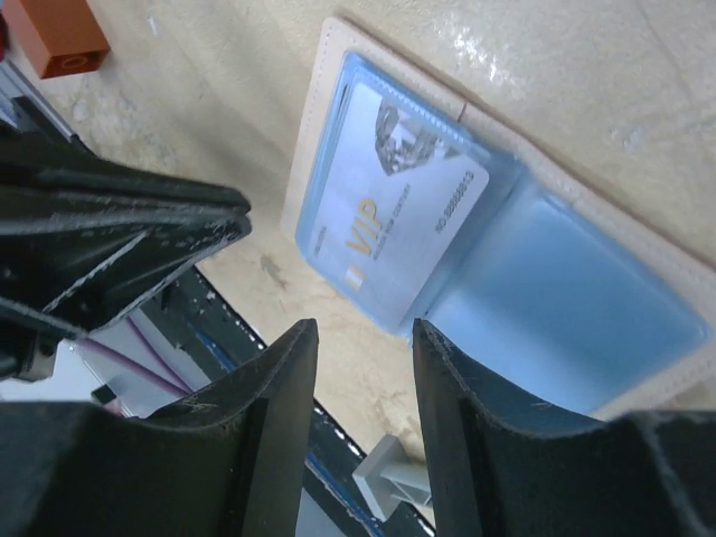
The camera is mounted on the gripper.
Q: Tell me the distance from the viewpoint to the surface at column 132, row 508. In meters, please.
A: Estimated at 0.040m.
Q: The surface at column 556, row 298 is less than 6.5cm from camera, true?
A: nope
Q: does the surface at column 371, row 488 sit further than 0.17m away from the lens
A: yep
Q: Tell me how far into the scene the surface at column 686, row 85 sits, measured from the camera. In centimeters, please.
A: 9.9cm or so.
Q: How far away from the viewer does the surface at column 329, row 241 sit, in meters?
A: Roughly 0.189m from the viewpoint.
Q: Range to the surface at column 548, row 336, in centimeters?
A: 14.0cm from the camera.
